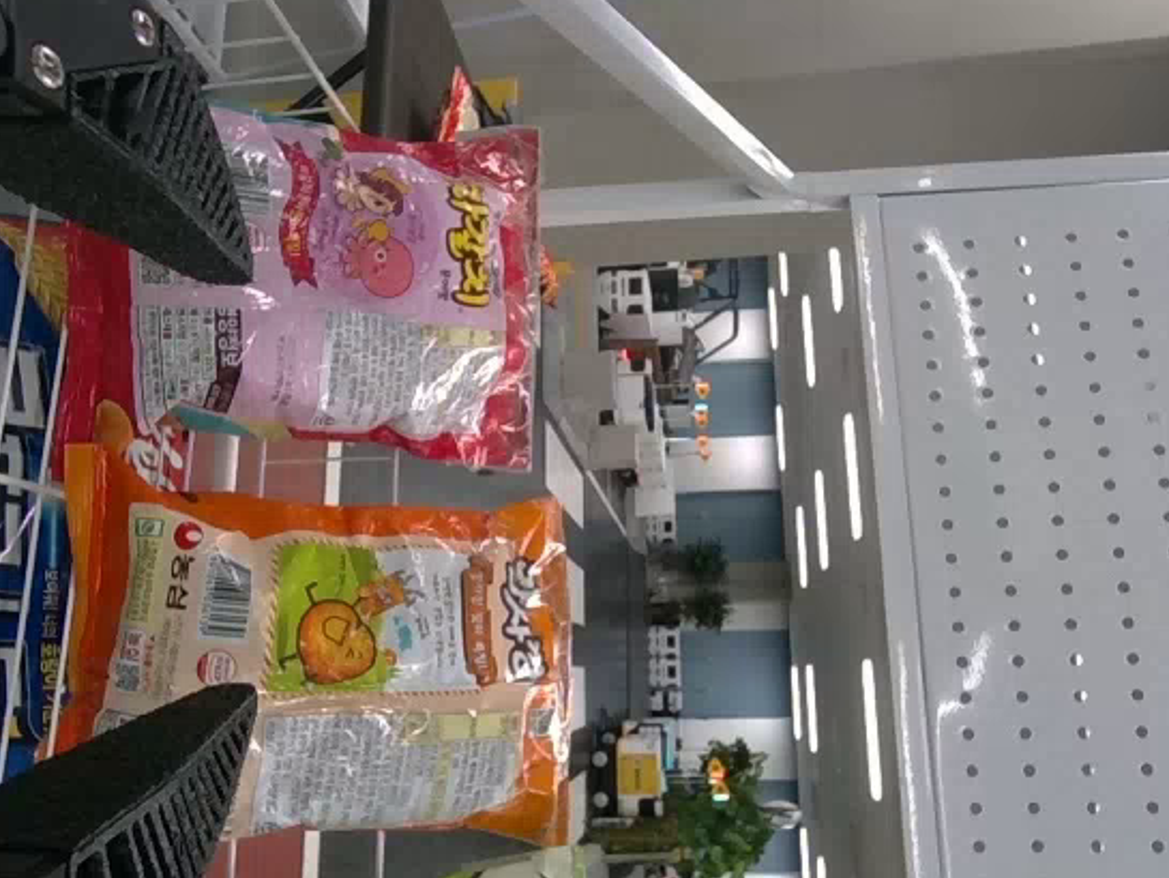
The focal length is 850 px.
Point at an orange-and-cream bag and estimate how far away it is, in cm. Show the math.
Position in the image: (359, 636)
Opposite edges: (71, 637), (567, 654)
Apparent size = sqrt((567 - 71)^2 + (654 - 637)^2) = 496 px
True size ≈ 21.4 cm
Distance = focal length * true size / apparent size = 850 * 21.4 / 496 = 36.7 cm
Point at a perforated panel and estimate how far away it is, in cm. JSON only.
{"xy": [1090, 572], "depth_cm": 38.1}
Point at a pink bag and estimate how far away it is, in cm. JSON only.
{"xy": [350, 280], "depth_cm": 36.6}
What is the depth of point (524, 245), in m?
0.41
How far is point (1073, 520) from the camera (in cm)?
38.7
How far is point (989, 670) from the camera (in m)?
0.38
